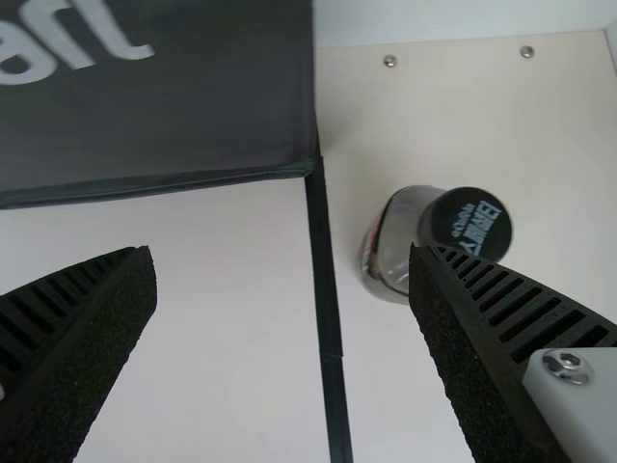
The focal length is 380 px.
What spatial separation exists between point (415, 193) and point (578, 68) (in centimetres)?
30.4

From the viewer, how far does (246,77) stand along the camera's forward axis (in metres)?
0.19

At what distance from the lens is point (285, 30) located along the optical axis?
16.6 cm

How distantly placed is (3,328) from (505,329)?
101 millimetres

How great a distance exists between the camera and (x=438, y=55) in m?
0.38

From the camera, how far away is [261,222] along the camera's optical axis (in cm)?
33.9

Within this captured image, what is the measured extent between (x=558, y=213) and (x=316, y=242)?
225mm

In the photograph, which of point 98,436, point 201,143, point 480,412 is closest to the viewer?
point 480,412

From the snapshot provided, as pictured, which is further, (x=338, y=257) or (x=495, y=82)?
(x=495, y=82)

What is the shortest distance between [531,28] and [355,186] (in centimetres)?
24.5

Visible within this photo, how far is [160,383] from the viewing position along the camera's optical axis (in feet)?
1.02

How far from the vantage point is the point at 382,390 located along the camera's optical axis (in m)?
0.31

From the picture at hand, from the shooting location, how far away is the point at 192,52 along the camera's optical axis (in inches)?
6.55

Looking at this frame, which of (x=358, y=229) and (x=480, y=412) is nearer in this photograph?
(x=480, y=412)

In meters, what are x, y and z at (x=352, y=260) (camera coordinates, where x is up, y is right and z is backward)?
(-0.026, 0.038, -0.334)

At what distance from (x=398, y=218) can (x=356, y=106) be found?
0.19 m

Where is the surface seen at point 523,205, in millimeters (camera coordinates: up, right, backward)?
(23, 197, -346)

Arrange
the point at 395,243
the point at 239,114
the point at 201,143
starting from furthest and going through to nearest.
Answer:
the point at 201,143, the point at 239,114, the point at 395,243

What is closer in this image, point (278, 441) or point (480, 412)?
point (480, 412)

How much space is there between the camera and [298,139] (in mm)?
283

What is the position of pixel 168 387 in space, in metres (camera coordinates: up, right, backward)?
(-0.129, -0.116, -0.310)

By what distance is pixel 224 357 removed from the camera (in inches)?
12.42

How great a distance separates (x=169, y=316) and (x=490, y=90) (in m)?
0.37
